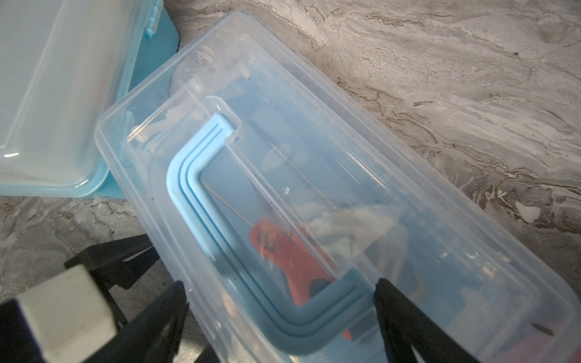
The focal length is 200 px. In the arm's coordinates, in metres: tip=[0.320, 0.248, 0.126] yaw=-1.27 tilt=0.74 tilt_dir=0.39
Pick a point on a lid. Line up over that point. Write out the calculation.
Lid: at (364, 207)
Where the gripper would land: (293, 265)
Offset right in the image ≈ 0.075 m
Offset up in the image ≈ 0.055 m
Image right, in the arm's axes = (cos(yaw), sin(yaw)) = (cos(-1.27), sin(-1.27)) = (0.296, -0.955)
Image up, in the arm's axes = (-sin(yaw), cos(yaw)) = (0.955, 0.296)
Move = offset right × image right + offset up × image up = 0.075 × (0.296, -0.955) + 0.055 × (0.955, 0.296) = (0.075, -0.055) m
New position = tip + move = (0.320, 0.248) + (0.075, -0.055) = (0.395, 0.193) m
Length of the move = √(0.075² + (-0.055)²) = 0.093 m
Lined up before moving (within 0.02 m)? 0.093 ≥ 0.02, so no
